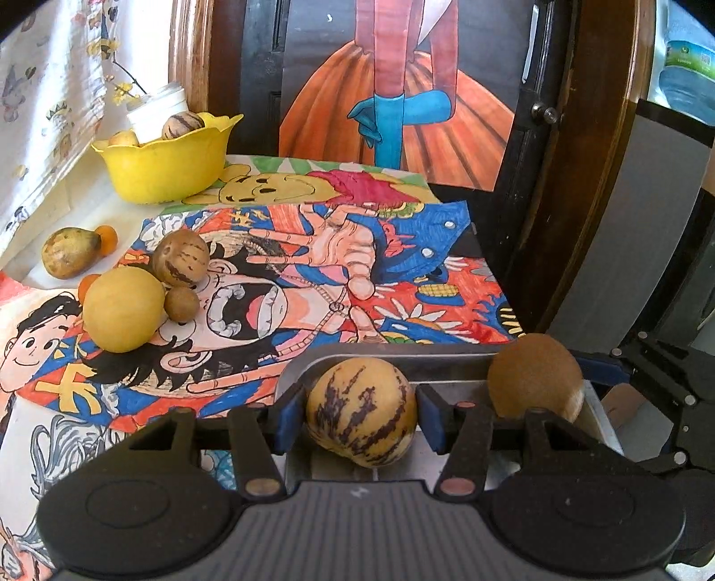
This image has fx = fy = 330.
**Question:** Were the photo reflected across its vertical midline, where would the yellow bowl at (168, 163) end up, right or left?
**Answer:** right

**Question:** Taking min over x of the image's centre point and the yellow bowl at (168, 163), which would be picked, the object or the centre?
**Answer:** the object

